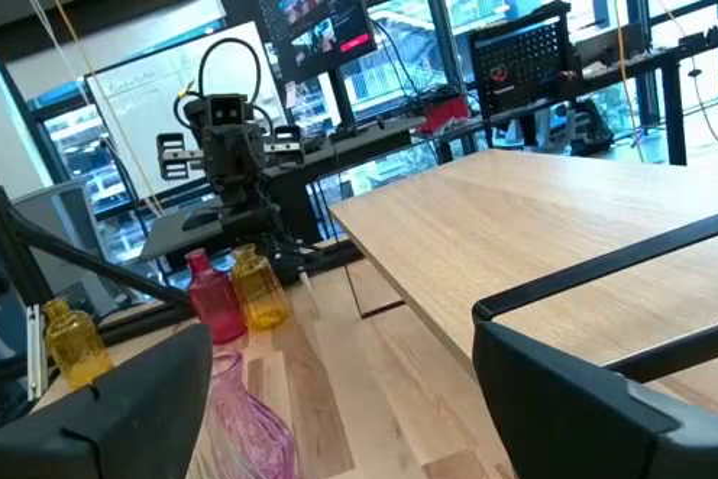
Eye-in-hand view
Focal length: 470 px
To touch the red vase @ (214, 303), would the camera have to travel farther than the purple vase @ (256, 431) is from it?
Answer:
yes
To centre the red vase @ (214, 303) in the photo, should the camera be panned right or left?
Answer:
left
